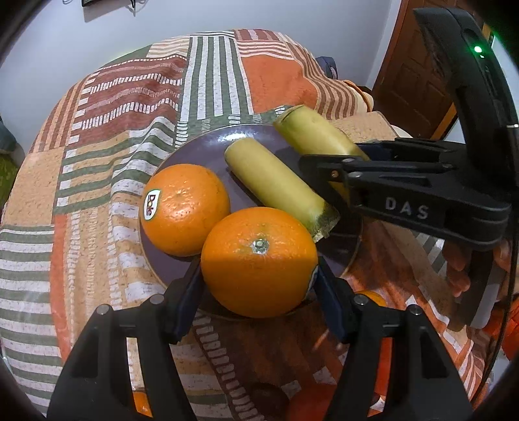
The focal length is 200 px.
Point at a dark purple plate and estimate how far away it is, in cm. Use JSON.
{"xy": [206, 149], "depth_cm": 19.5}
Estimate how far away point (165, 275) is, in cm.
12.7
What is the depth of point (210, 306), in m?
0.12
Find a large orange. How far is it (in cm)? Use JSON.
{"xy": [258, 263], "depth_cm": 8.5}
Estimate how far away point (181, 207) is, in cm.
11.6
